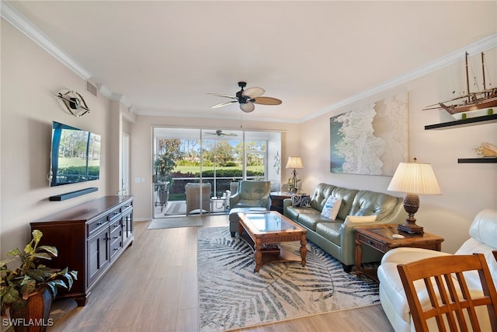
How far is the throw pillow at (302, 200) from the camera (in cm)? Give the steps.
Endpoints: (291, 200), (310, 200)
True span ≈ 39.8 cm
Apparent span = 310 - 291 = 19 px
Focal length ≈ 220 px
Depth = focal length * true span / apparent span = 220 * 39.8 / 19 = 460.8 cm
